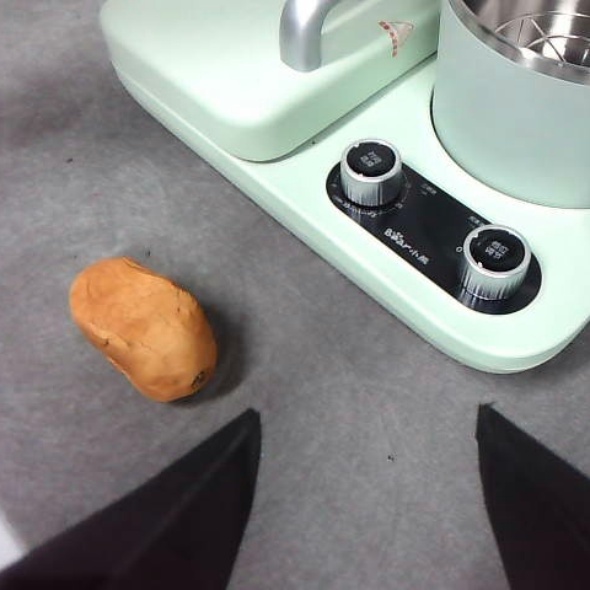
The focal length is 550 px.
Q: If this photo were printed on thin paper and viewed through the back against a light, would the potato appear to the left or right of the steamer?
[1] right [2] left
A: 1
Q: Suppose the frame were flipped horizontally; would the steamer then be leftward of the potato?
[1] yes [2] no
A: 1
